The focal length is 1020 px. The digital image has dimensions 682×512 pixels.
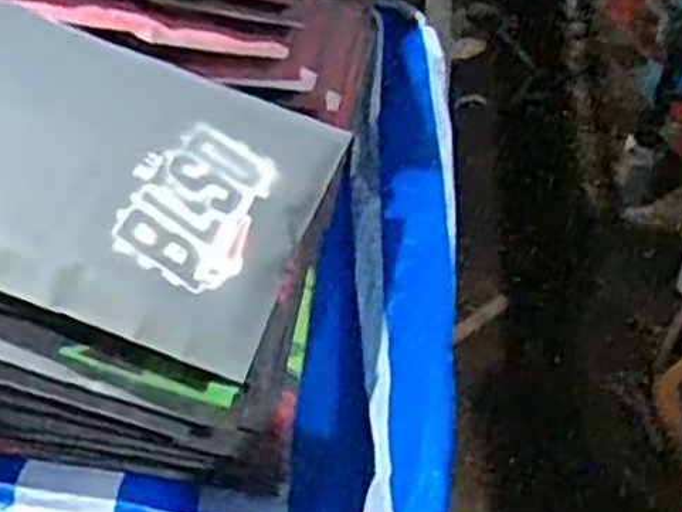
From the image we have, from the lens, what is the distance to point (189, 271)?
61.3 cm

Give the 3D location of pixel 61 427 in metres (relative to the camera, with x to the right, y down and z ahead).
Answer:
(-0.176, 0.108, 0.637)

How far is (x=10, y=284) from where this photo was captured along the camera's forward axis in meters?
0.579

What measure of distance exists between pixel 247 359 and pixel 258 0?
288 millimetres

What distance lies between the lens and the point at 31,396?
2.024 ft

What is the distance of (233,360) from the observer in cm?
59.6

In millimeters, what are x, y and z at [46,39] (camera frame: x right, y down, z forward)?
(-208, -153, 730)

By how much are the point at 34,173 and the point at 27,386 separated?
130 millimetres

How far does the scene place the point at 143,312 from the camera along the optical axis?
1.904ft

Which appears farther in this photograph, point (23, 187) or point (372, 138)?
point (372, 138)

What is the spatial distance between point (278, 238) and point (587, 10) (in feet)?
7.053

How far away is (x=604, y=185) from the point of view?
235.9 cm

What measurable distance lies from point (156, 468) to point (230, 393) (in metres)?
0.094

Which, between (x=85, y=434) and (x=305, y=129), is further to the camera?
(x=305, y=129)

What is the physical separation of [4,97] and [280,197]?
186mm

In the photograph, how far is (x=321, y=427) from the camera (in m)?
0.712

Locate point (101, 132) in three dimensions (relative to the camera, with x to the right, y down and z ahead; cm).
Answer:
(-15.5, -7.9, 66.6)

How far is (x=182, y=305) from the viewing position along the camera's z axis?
59.7cm

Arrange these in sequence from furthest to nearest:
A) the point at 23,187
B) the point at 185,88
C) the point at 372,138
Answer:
the point at 372,138 > the point at 185,88 > the point at 23,187

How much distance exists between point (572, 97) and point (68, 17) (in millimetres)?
1981

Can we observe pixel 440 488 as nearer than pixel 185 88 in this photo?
Yes

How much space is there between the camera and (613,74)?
252.0 cm

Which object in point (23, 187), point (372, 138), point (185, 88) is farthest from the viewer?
point (372, 138)
